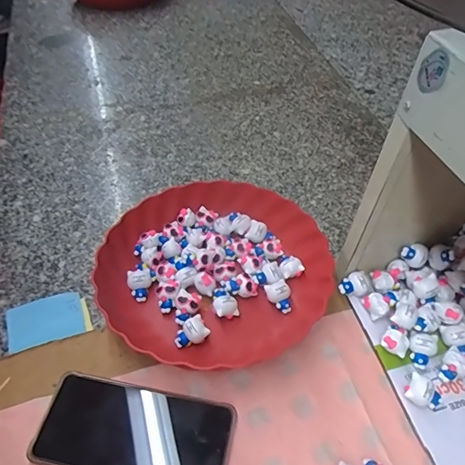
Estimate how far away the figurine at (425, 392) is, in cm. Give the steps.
Endpoints: (405, 385), (440, 405)
Physical size ≈ 3.6 cm
Size in pixels = √((440 - 405)² + (405 - 385)²) = 40 px
Focal length ≈ 420 px
Distance from the camera = focal length × physical size / size in pixels = 420 × 3.6 / 40 = 37.8 cm
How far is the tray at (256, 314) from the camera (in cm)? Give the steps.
Endpoints: (91, 278), (334, 278)
Physical size ≈ 27.4 cm
Size in pixels = 334 - 91 = 243 px
Distance from the camera = focal length × physical size / size in pixels = 420 × 27.4 / 243 = 47.4 cm
